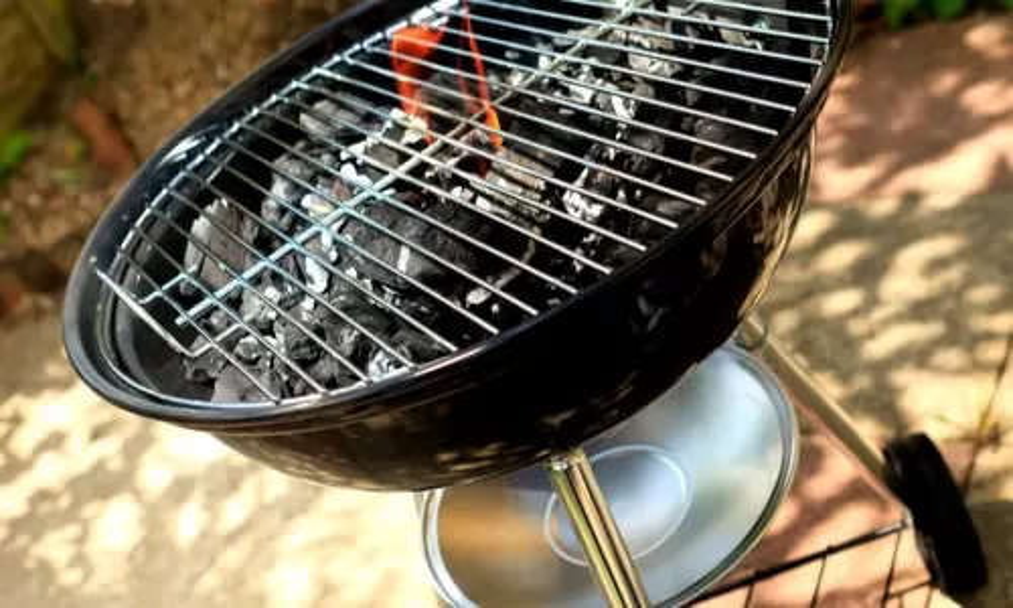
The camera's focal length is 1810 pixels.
[request] I'd like the distance from the camera to the black wheel. [millimetres]
[reply] Around 1309 mm.
[request] Planning a pinch grasp on the metal rod at pixel [823, 410]: how wide is it, in millimetres?
[reply] Around 21 mm.
[request] In this picture, how far from the camera is the chrome bar at pixel [618, 94], in millimetres?
[reply] Around 1108 mm.
[request] Estimate the burnt charcoal piece at pixel [418, 238]'s real width, not how big it looks in the image. [millimetres]
[reply] Around 43 mm.
[request] What is the distance between the camera and the burnt charcoal piece at pixel [418, 238], in millimetres?
[reply] Around 1098 mm.
